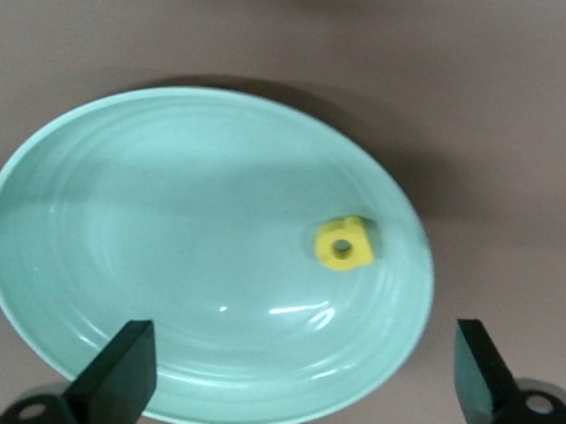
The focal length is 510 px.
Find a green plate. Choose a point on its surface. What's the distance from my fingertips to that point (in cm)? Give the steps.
Where the fingertips would meet: pixel (306, 330), depth ≈ 16.4 cm
Green plate: pixel (113, 210), depth ≈ 23.3 cm
Ahead = object depth - fingertip depth = 23.3 - 16.4 = 6.9 cm
Right of the fingertips ≈ -9.3 cm
Down from the fingertips ≈ -2.9 cm
Total distance = sqrt(ahead^2 + right^2 + down^2) = sqrt(6.9^2 + (-9.3)^2 + (-2.9)^2) = 11.9 cm
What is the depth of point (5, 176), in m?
0.201
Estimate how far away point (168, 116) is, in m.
0.208
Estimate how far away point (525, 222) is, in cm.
23.9
